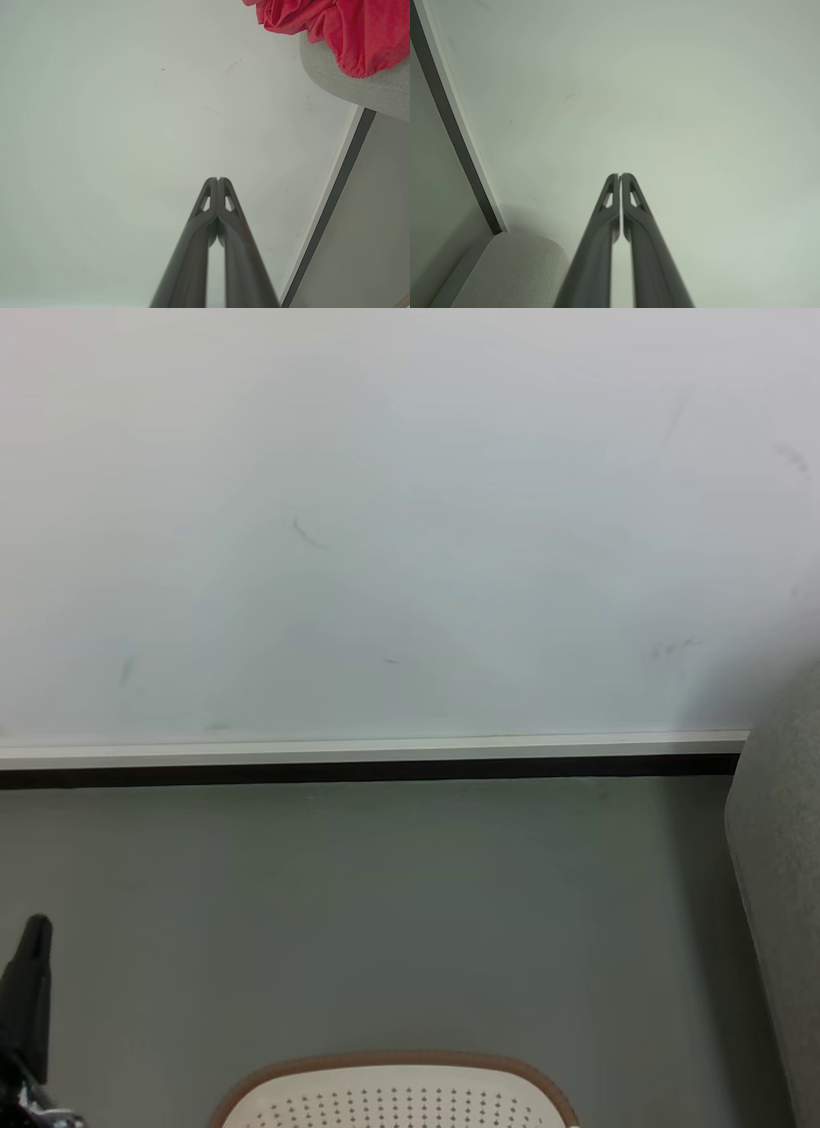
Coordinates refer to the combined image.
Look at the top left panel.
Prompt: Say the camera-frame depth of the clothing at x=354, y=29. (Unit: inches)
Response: Approximately 6.8 in.

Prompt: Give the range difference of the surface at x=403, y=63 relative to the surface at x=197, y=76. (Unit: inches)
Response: Approximately -14.3 in.

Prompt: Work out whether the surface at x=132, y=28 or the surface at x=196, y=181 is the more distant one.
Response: The surface at x=196, y=181.

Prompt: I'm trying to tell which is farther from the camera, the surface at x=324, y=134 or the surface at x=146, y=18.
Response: The surface at x=324, y=134.

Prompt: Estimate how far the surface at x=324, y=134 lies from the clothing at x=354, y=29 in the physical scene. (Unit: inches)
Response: Approximately 18.2 in.

